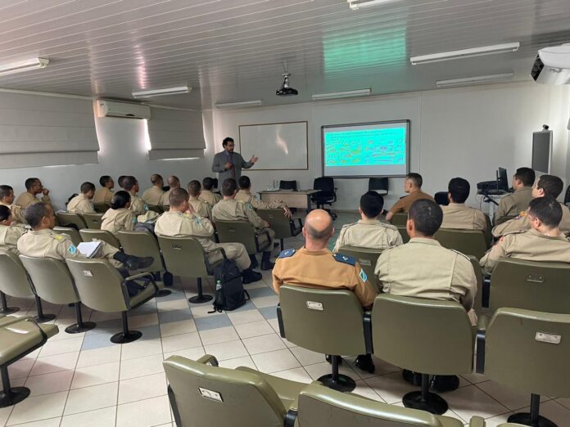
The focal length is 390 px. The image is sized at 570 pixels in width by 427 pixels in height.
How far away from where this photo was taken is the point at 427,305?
1.86 metres

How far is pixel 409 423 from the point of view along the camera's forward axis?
3.46 feet

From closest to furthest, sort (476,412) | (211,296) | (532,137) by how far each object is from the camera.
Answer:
(476,412) < (211,296) < (532,137)

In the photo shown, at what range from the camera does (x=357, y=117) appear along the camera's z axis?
30.1 ft

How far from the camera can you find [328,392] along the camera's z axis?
1.19 metres

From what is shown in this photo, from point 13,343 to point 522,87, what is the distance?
8843 mm

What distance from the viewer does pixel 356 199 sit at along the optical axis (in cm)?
961

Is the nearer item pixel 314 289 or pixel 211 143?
pixel 314 289

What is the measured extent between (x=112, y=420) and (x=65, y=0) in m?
2.90

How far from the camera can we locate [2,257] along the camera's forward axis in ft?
11.3

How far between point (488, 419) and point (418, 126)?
7299 millimetres

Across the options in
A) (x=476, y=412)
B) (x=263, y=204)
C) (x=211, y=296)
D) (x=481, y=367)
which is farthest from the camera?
(x=263, y=204)

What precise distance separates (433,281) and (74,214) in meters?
5.02

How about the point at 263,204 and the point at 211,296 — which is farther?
the point at 263,204

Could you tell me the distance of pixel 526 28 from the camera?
3.93m

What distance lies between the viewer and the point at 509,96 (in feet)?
25.3

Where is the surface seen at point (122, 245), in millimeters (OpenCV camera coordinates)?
(-1814, 361, 4312)

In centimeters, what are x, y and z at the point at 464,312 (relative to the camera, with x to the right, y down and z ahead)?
(85, 47, 183)

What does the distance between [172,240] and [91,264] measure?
3.10ft

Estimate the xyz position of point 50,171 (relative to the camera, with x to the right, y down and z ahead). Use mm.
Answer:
(-4223, -759, 6957)

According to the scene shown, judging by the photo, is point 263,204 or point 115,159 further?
point 115,159

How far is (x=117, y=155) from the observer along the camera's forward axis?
8.22m

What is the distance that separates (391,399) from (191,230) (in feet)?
8.03
